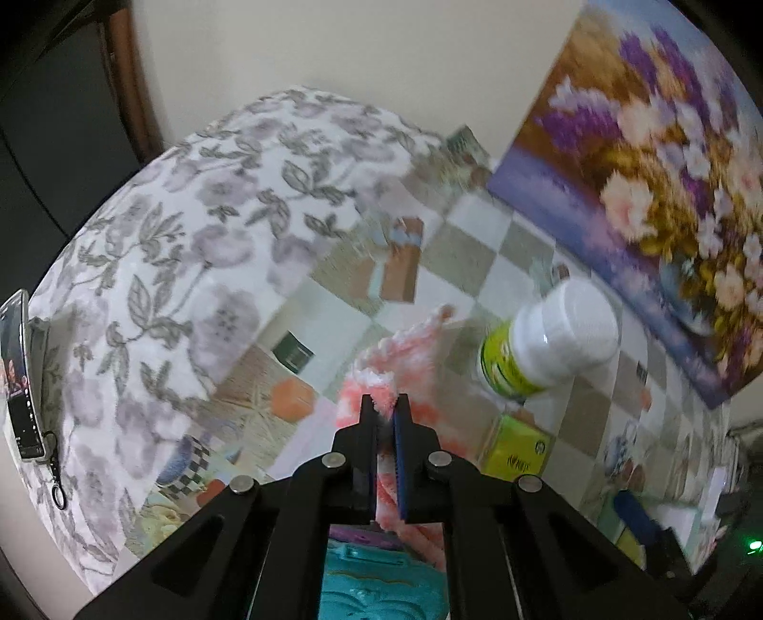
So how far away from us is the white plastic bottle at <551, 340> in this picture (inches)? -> 5.4 inches
